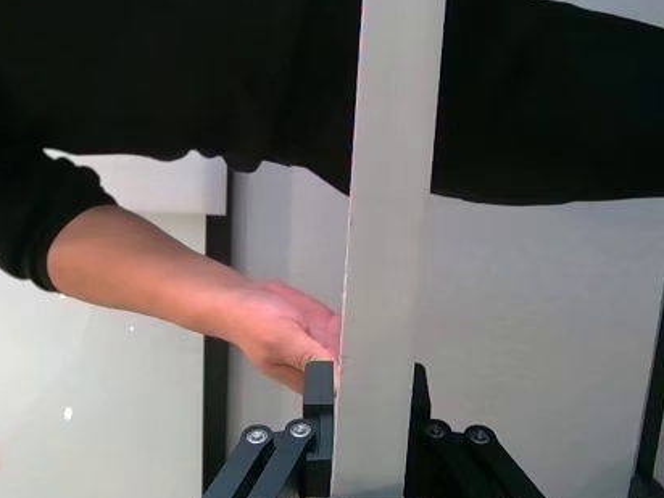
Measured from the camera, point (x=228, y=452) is 145 cm away.
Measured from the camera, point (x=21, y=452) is 144 cm away.
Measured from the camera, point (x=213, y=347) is 138 cm away.
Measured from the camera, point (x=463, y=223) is 135 cm away.
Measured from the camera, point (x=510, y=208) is 135 cm away.
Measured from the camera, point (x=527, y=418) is 148 cm away.
